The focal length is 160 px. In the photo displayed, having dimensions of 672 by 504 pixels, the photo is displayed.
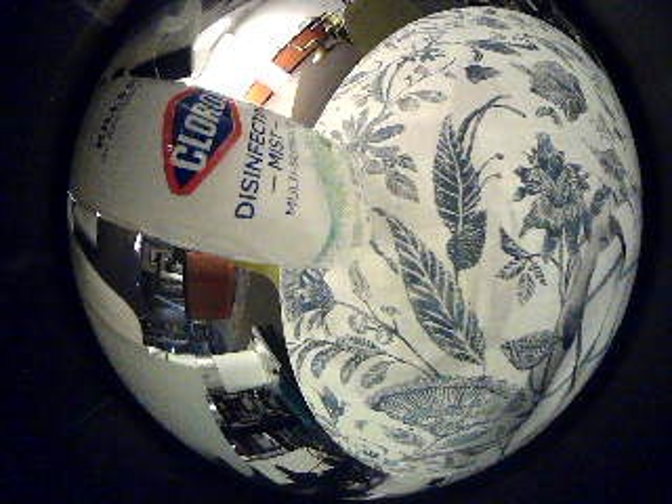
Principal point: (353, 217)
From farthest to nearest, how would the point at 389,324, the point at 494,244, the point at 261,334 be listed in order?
the point at 261,334
the point at 389,324
the point at 494,244

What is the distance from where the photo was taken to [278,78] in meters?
3.378

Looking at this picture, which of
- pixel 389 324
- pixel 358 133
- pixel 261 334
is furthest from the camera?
pixel 261 334

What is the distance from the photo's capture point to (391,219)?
0.372 feet

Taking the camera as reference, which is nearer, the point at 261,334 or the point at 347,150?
the point at 347,150

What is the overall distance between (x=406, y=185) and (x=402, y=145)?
3.6cm

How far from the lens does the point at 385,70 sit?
15.8 cm

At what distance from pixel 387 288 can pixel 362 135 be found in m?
0.140

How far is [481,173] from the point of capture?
8.4 centimetres

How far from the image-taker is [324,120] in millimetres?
198

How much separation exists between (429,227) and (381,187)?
0.161 feet

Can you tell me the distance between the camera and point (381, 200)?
0.401 feet

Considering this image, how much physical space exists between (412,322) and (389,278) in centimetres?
3.4

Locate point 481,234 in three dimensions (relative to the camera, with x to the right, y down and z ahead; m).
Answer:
(0.075, 0.013, 0.078)

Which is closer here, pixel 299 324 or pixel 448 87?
pixel 448 87

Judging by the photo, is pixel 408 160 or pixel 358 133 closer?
pixel 408 160

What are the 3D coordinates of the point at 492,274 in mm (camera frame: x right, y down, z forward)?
(78, 36, 69)

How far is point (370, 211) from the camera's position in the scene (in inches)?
4.92

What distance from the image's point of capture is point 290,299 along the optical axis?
0.151 m

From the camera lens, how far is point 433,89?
11.6 cm

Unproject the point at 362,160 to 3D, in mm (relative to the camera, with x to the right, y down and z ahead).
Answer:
(5, -47, 143)

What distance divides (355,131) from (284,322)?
0.748 feet
